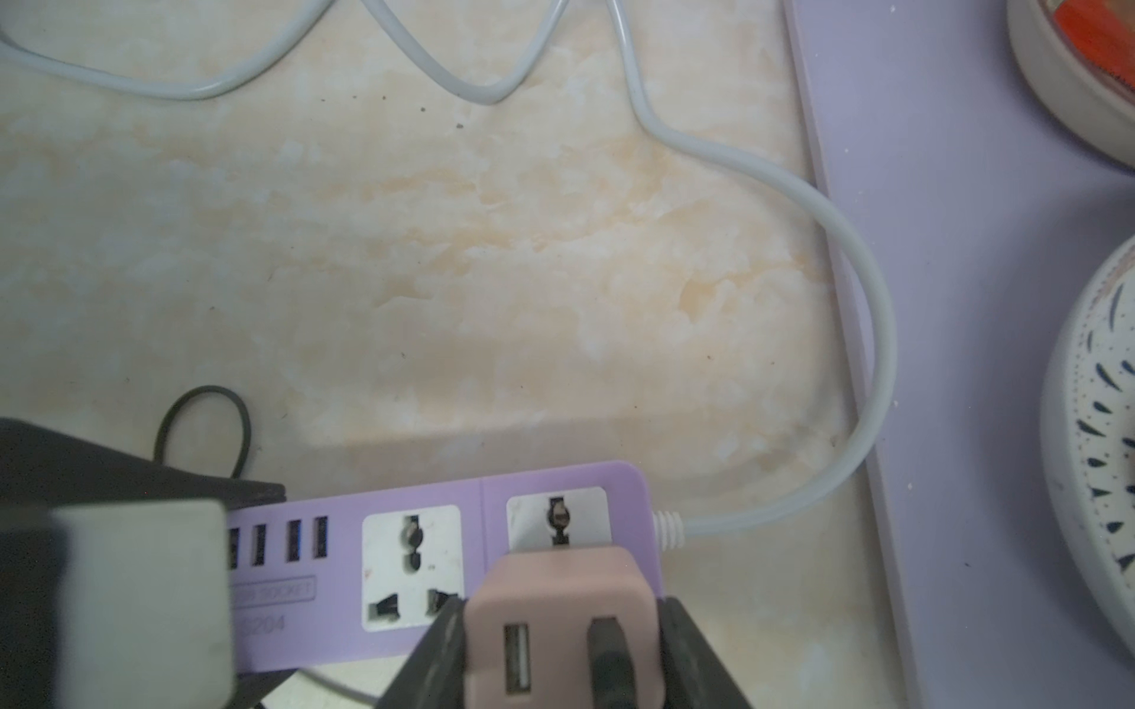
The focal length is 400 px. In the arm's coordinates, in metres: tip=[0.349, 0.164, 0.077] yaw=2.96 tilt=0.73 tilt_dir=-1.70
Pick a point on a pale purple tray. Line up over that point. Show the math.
Pale purple tray: pixel (991, 210)
Going straight down, the gripper lands at: (564, 591)
Gap right in the picture ≈ 0.186 m
Gap up in the picture ≈ 0.134 m
Picture right, in the arm's axes = (cos(yaw), sin(yaw)) = (cos(2.96), sin(2.96)) = (-0.984, 0.181)
Picture up, in the arm's axes = (-sin(yaw), cos(yaw)) = (-0.181, -0.984)
Move = gap right × picture right + gap up × picture up = 0.186 × (-0.984, 0.181) + 0.134 × (-0.181, -0.984) = (-0.207, -0.098) m
Goal = tip + move = (0.349, 0.164) + (-0.207, -0.098) = (0.142, 0.066) m
Distance to move = √((-0.207)² + (-0.098)²) = 0.229 m
Lined up before the move (within 0.02 m)? 0.229 ≥ 0.02, so no
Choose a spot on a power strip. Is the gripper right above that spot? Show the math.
Power strip: pixel (349, 567)
Going straight down, the gripper lands at: (564, 591)
Gap right in the picture ≈ -0.066 m
Gap up in the picture ≈ 0.000 m
Picture right, in the arm's axes = (cos(yaw), sin(yaw)) = (cos(2.96), sin(2.96)) = (-0.984, 0.181)
Picture up, in the arm's axes = (-sin(yaw), cos(yaw)) = (-0.181, -0.984)
Move = gap right × picture right + gap up × picture up = -0.066 × (-0.984, 0.181) + 0.000 × (-0.181, -0.984) = (0.065, -0.012) m
Goal = tip + move = (0.349, 0.164) + (0.065, -0.012) = (0.414, 0.152) m
Distance to move = √(0.065² + (-0.012)²) = 0.066 m
Lined up (within 0.02 m)? 0.066 ≥ 0.02, so no
